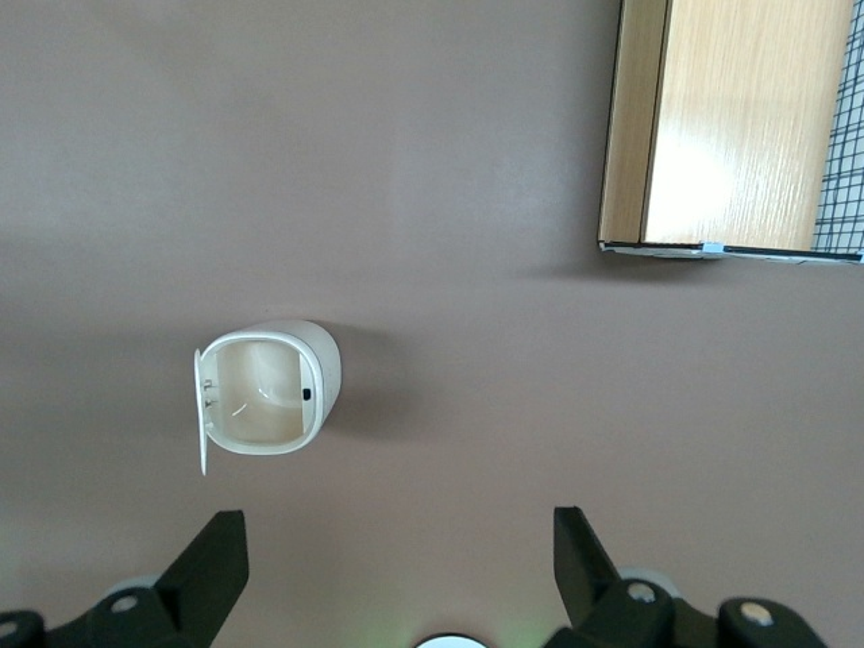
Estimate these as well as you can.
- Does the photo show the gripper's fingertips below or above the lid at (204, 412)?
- below
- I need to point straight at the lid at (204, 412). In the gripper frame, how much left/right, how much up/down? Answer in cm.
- left: 23.3 cm, down: 8.5 cm
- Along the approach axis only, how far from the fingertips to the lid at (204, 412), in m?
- 0.371 m
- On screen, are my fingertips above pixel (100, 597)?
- yes
